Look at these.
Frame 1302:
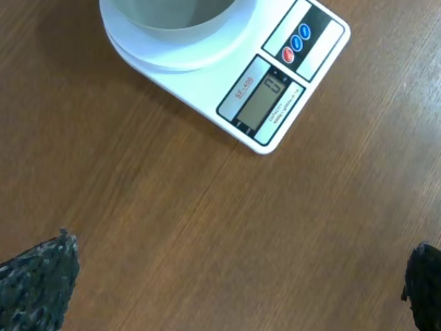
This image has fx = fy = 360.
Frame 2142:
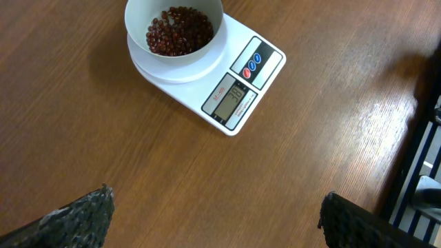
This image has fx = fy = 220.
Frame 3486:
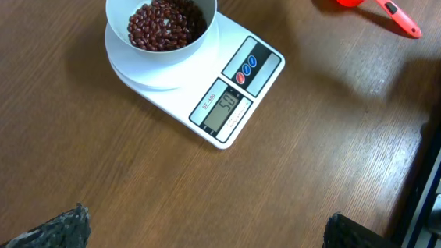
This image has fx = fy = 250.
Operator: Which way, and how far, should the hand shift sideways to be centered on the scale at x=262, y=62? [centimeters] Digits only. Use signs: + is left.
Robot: -6.7
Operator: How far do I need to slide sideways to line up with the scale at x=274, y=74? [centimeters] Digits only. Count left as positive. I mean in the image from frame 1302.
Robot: -2.5
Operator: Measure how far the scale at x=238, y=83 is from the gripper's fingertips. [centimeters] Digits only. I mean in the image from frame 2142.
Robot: 24.8
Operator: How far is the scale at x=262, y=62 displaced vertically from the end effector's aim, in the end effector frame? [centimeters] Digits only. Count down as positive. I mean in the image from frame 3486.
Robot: -1.3
